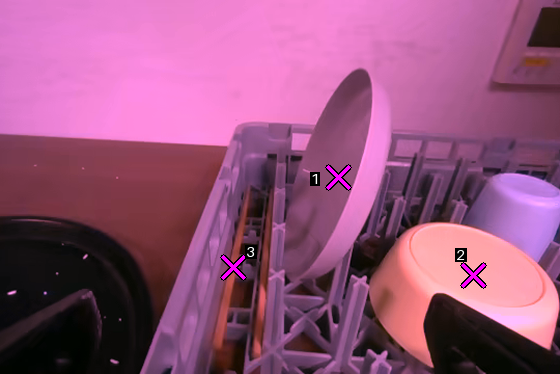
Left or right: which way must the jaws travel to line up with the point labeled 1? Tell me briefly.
Right!
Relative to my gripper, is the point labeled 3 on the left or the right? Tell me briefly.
Left.
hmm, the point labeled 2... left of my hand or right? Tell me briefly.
Confirmed: right.
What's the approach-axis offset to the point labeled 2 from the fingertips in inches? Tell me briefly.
4.1 inches along the approach axis.
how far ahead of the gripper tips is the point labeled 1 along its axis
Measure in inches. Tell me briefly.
Around 8.2 inches forward.
